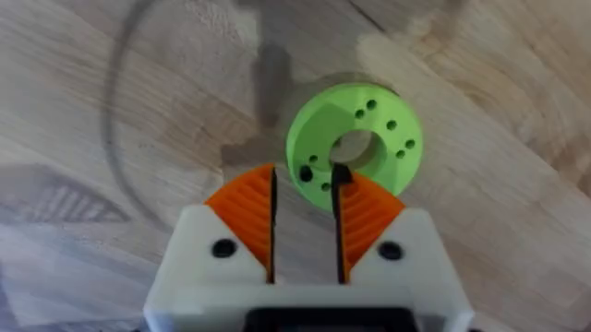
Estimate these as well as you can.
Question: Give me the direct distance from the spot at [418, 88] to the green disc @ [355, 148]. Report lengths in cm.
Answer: 5.6 centimeters.

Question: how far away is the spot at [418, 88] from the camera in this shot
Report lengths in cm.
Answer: 21.9 centimeters.

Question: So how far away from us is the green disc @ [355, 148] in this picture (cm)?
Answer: 22.8 centimeters.

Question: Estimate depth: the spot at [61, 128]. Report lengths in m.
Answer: 0.206 meters.

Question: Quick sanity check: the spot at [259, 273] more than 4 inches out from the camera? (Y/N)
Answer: Y.

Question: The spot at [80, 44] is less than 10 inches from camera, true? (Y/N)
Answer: Y.

